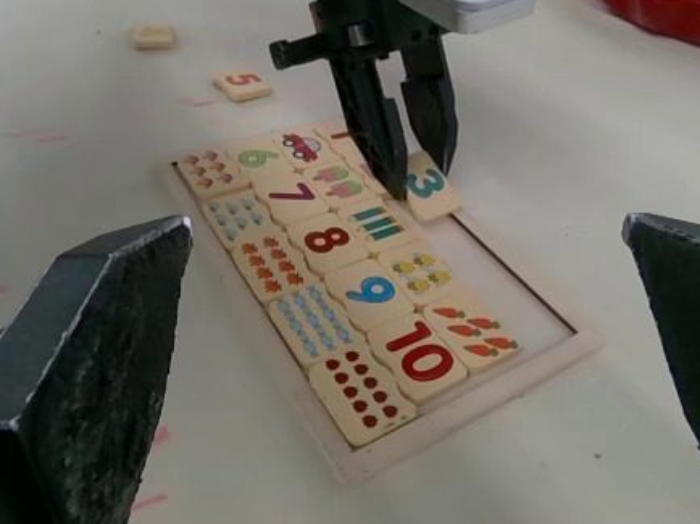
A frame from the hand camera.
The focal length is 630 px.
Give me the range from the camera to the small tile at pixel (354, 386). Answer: 23.4 centimetres.
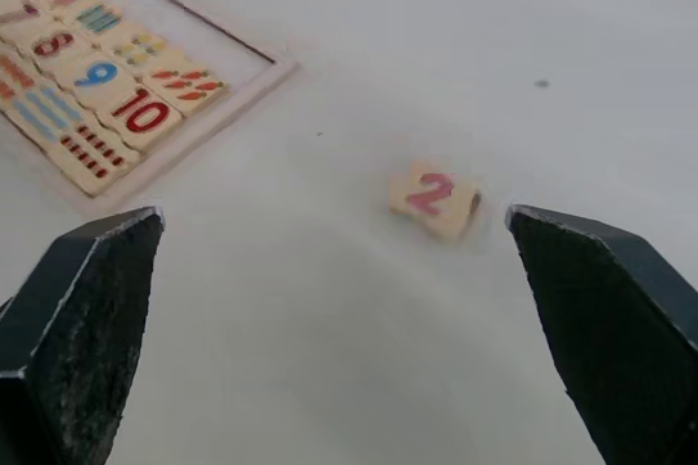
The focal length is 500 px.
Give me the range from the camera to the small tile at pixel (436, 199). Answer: 20.6 centimetres.
